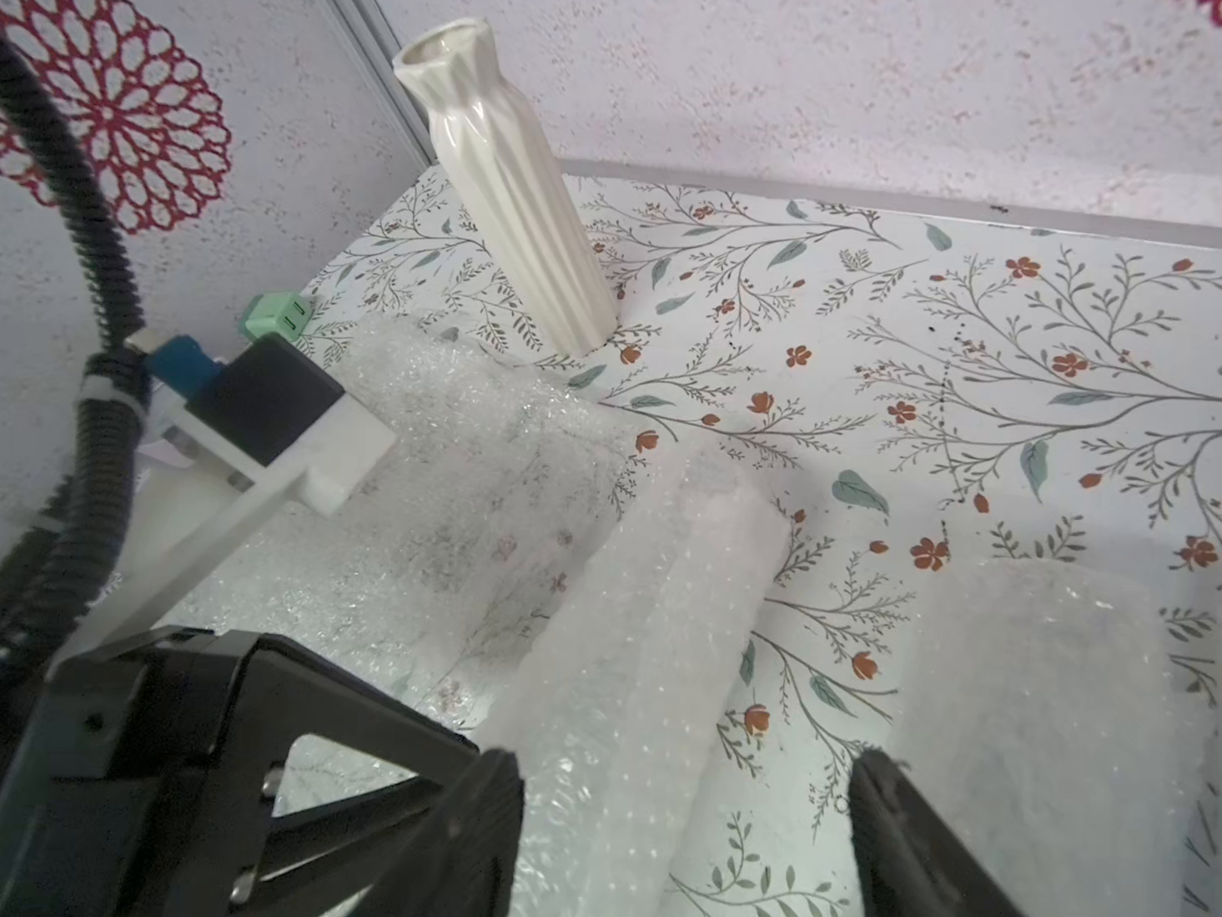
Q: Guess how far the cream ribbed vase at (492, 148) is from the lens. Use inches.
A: 11.6 inches
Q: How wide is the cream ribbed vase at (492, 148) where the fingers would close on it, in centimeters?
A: 5.6 centimeters
